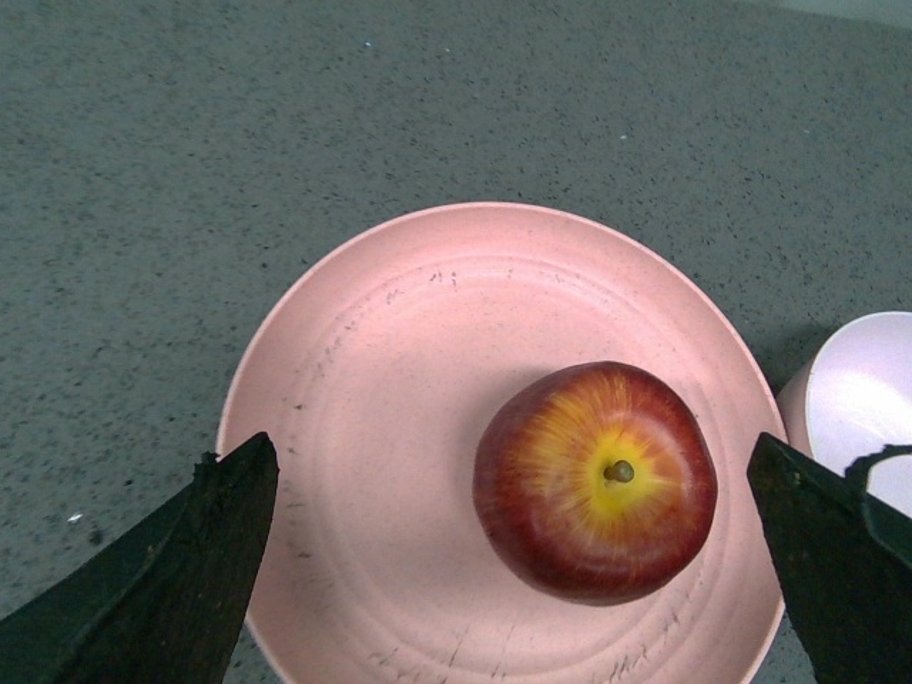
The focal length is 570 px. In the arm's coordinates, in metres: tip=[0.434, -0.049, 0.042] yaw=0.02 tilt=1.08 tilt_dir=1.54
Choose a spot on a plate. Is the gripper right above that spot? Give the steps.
Plate: pixel (378, 369)
Where the gripper would land: (441, 585)
Offset right in the picture ≈ -0.030 m
Offset up in the picture ≈ 0.084 m
Picture right, in the arm's axes = (cos(yaw), sin(yaw)) = (cos(0.02), sin(0.02)) = (1.000, 0.020)
Picture up, in the arm's axes = (-sin(yaw), cos(yaw)) = (-0.020, 1.000)
Move = offset right × picture right + offset up × picture up = -0.030 × (1.000, 0.020) + 0.084 × (-0.020, 1.000) = (-0.032, 0.083) m
New position = tip + move = (0.434, -0.049) + (-0.032, 0.083) = (0.402, 0.034) m
Distance to move = √((-0.032)² + 0.083²) = 0.089 m
Lined up (within 0.02 m)? 0.089 ≥ 0.02, so no
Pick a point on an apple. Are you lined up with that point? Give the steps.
Apple: pixel (596, 488)
Where the gripper would land: (441, 585)
Offset right in the picture ≈ 0.038 m
Offset up in the picture ≈ 0.016 m
Picture right, in the arm's axes = (cos(yaw), sin(yaw)) = (cos(0.02), sin(0.02)) = (1.000, 0.020)
Picture up, in the arm's axes = (-sin(yaw), cos(yaw)) = (-0.020, 1.000)
Move = offset right × picture right + offset up × picture up = 0.038 × (1.000, 0.020) + 0.016 × (-0.020, 1.000) = (0.038, 0.017) m
New position = tip + move = (0.434, -0.049) + (0.038, 0.017) = (0.472, -0.032) m
Distance to move = √(0.038² + 0.017²) = 0.042 m
Lined up (within 0.02 m)? 0.042 ≥ 0.02, so no
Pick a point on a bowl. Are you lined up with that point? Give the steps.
Bowl: pixel (847, 402)
Where the gripper would land: (441, 585)
Offset right in the picture ≈ 0.196 m
Offset up in the picture ≈ 0.088 m
Picture right, in the arm's axes = (cos(yaw), sin(yaw)) = (cos(0.02), sin(0.02)) = (1.000, 0.020)
Picture up, in the arm's axes = (-sin(yaw), cos(yaw)) = (-0.020, 1.000)
Move = offset right × picture right + offset up × picture up = 0.196 × (1.000, 0.020) + 0.088 × (-0.020, 1.000) = (0.194, 0.092) m
New position = tip + move = (0.434, -0.049) + (0.194, 0.092) = (0.628, 0.043) m
Distance to move = √(0.194² + 0.092²) = 0.215 m
Lined up (within 0.02 m)? 0.215 ≥ 0.02, so no
